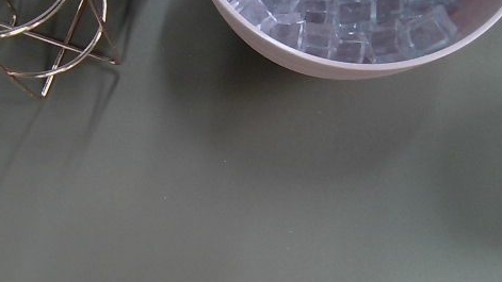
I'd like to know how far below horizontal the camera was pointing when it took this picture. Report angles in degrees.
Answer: 77
